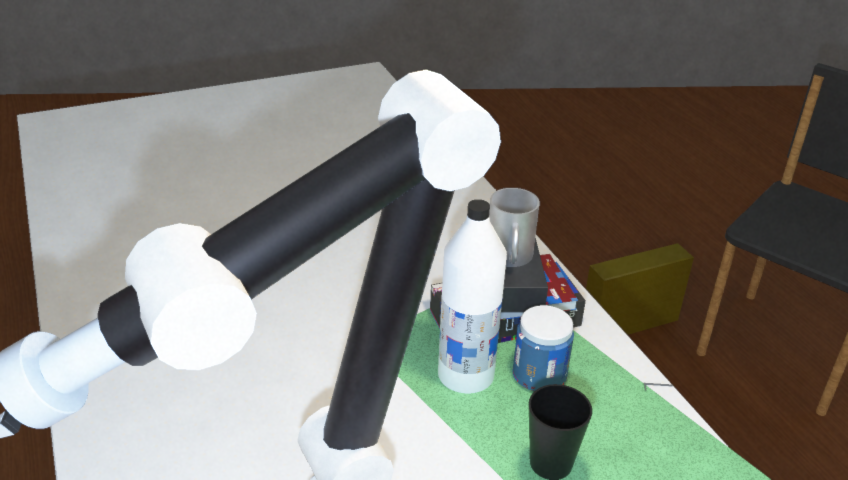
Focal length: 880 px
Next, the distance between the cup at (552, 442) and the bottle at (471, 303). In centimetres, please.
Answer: 22 cm
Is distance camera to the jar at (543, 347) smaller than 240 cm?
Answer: yes
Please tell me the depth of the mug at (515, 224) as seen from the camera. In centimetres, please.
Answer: 133 cm
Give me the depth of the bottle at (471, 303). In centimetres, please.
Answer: 123 cm
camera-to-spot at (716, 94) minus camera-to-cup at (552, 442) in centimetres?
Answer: 316 cm
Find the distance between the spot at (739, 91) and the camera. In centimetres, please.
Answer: 434 cm
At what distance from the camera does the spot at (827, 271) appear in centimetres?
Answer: 237 cm
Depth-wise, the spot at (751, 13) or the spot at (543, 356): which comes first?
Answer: the spot at (543, 356)
